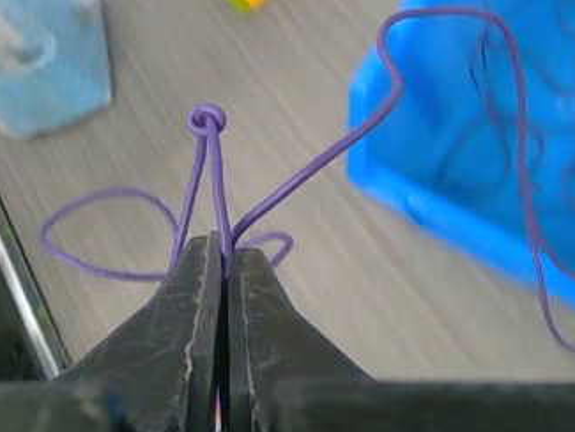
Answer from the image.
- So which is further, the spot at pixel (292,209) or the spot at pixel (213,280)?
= spot at pixel (292,209)
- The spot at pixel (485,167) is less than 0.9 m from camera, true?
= yes
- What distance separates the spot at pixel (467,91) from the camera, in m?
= 0.477
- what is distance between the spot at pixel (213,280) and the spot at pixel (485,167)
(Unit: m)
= 0.379
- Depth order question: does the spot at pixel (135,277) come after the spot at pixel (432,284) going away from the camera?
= yes
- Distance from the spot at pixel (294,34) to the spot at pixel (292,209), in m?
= 0.135
